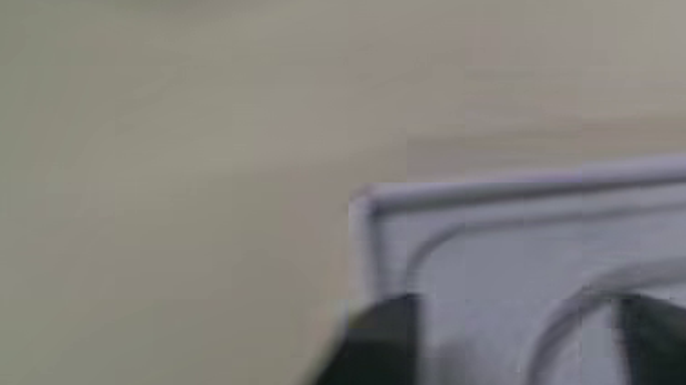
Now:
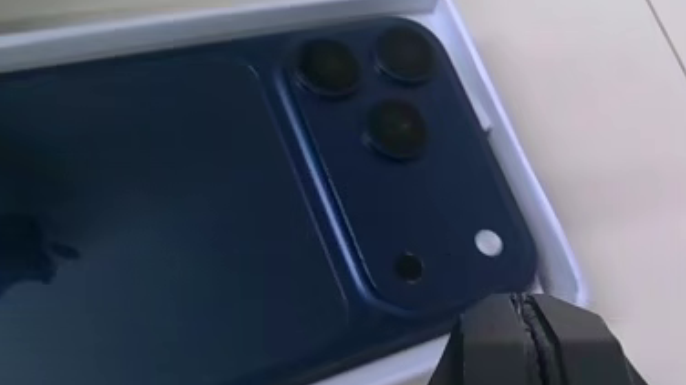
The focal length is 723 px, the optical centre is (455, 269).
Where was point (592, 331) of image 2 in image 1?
on the gripper
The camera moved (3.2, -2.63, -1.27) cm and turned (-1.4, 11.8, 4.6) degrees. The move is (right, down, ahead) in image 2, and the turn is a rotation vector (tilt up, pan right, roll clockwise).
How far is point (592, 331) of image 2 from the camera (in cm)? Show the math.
Same point in image 1: it moves with the camera, so can't triangulate
Depth: about 8.0 cm
